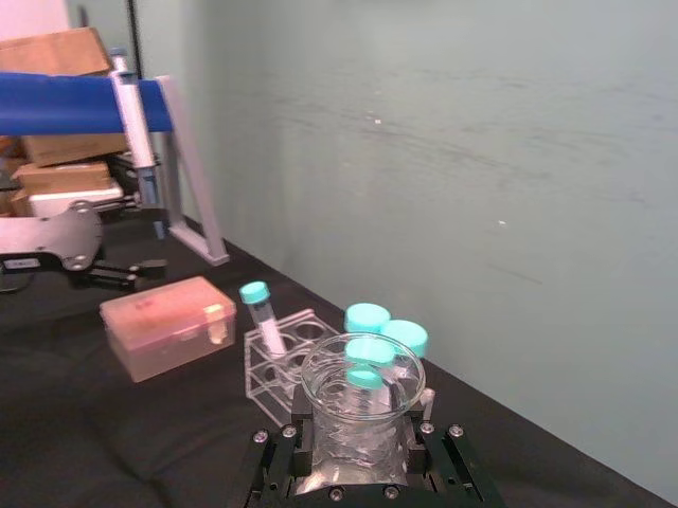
(1) Looking at this photo, what's the depth of the surface at <163, 270>?
Solution: 14.3 in.
(2) What distance is the surface at <371, 196> from the camera at?
Solution: 37.5 in.
(3) What distance is the surface at <106, 109> from the camera at?
Solution: 20.5 in.
(4) Report the depth value at the surface at <637, 333>.
Solution: 24.9 in.
(5) Next: the surface at <256, 103> or the surface at <465, 282>, which is closer to the camera?
Solution: The surface at <465, 282>.
(6) Straight-line distance, the surface at <163, 270> to the surface at <465, 282>?
Solution: 24.5 in.
(7) Estimate the true distance between the surface at <340, 203> and the surface at <371, 196>.
Solution: 4.2 in.
